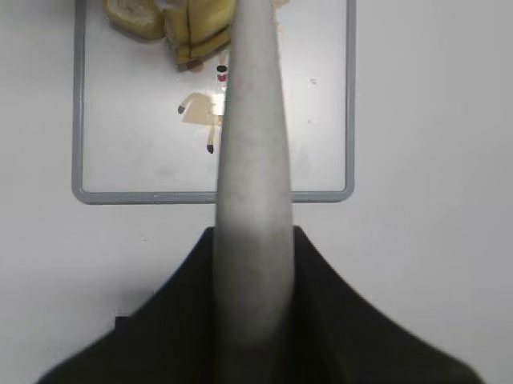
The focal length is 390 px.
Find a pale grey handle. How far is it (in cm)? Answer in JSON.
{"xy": [253, 252], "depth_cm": 8.5}
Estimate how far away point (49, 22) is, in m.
0.304
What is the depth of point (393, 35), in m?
0.319
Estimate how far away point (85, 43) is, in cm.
30.4
